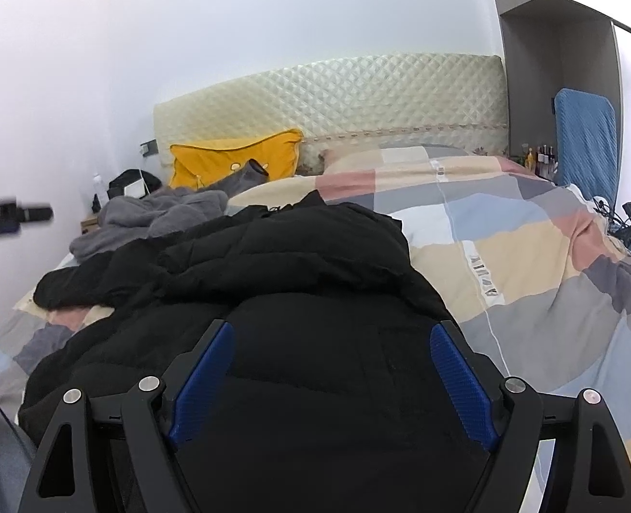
est. distance the surface at x=442, y=49 to the surface at x=405, y=459: 149.4 cm.
depth reading for the surface at x=405, y=459: 17.6 cm.
straight-line distance the surface at x=169, y=328 to the surface at x=214, y=18: 153.8 cm.
measured depth of the surface at x=538, y=182: 70.8 cm.
estimated depth of the surface at x=169, y=328: 34.1 cm.
distance between the surface at x=230, y=171 and the surface at x=440, y=47: 112.7 cm.
